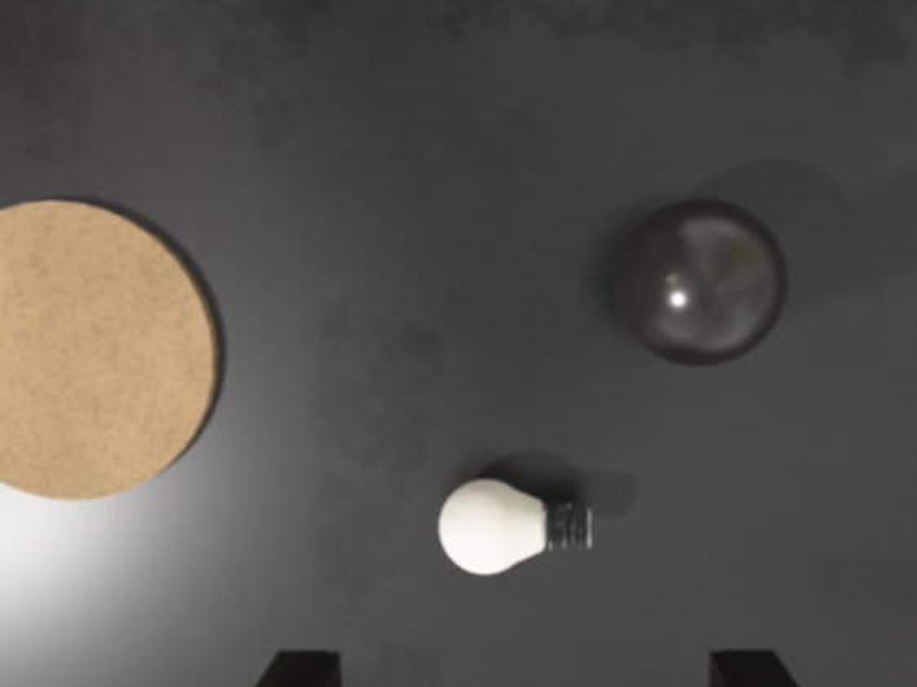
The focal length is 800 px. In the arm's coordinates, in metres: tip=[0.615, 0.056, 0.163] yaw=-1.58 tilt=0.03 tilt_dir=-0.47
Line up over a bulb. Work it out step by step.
Bulb: pixel (506, 526)
Spot straight below the gripper: (516, 473)
Offset right in the picture ≈ -0.004 m
Offset up in the picture ≈ -0.008 m
Picture right, in the arm's axes = (cos(yaw), sin(yaw)) = (cos(-1.58), sin(-1.58)) = (-0.009, -1.000)
Picture up, in the arm's axes = (-sin(yaw), cos(yaw)) = (1.000, -0.009)
Move = offset right * picture right + offset up * picture up = -0.004 * (-0.009, -1.000) + (-0.008) * (1.000, -0.009) = (-0.008, 0.004) m
Goal = tip + move = (0.615, 0.056) + (-0.008, 0.004) = (0.607, 0.060) m
Distance to move = sqrt((-0.008)^2 + 0.004^2) = 0.009 m
Lined up already (within 0.02 m)? 0.009 < 0.02, so yes
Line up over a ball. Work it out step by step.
Ball: pixel (700, 283)
Spot straight below the gripper: (516, 473)
Offset right in the picture ≈ 0.044 m
Offset up in the picture ≈ 0.059 m
Picture right, in the arm's axes = (cos(yaw), sin(yaw)) = (cos(-1.58), sin(-1.58)) = (-0.009, -1.000)
Picture up, in the arm's axes = (-sin(yaw), cos(yaw)) = (1.000, -0.009)
Move = offset right * picture right + offset up * picture up = 0.044 * (-0.009, -1.000) + 0.059 * (1.000, -0.009) = (0.059, -0.045) m
Goal = tip + move = (0.615, 0.056) + (0.059, -0.045) = (0.674, 0.011) m
Distance to move = sqrt(0.059^2 + (-0.045)^2) = 0.074 m
Lined up already (within 0.02 m)? 0.074 >= 0.02, so no
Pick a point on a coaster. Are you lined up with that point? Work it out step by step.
Coaster: pixel (84, 351)
Spot straight below the gripper: (516, 473)
Offset right in the picture ≈ -0.128 m
Offset up in the picture ≈ 0.039 m
Picture right, in the arm's axes = (cos(yaw), sin(yaw)) = (cos(-1.58), sin(-1.58)) = (-0.009, -1.000)
Picture up, in the arm's axes = (-sin(yaw), cos(yaw)) = (1.000, -0.009)
Move = offset right * picture right + offset up * picture up = -0.128 * (-0.009, -1.000) + 0.039 * (1.000, -0.009) = (0.040, 0.128) m
Goal = tip + move = (0.615, 0.056) + (0.040, 0.128) = (0.655, 0.184) m
Distance to move = sqrt(0.040^2 + 0.128^2) = 0.134 m
Lined up (within 0.02 m)? 0.134 >= 0.02, so no
